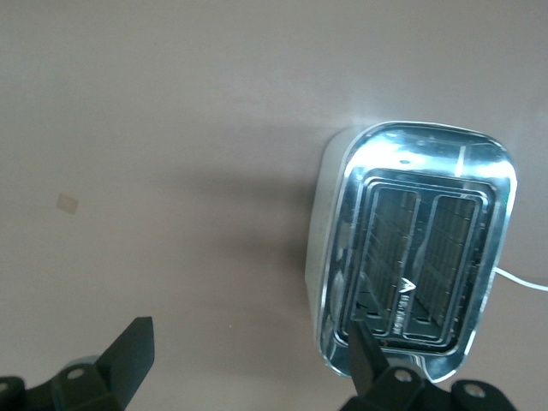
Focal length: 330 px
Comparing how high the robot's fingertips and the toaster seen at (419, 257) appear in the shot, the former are lower.
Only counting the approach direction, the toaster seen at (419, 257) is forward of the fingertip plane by 5 inches.
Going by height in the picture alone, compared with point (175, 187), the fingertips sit lower.
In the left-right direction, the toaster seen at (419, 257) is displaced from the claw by 6 inches to the right.
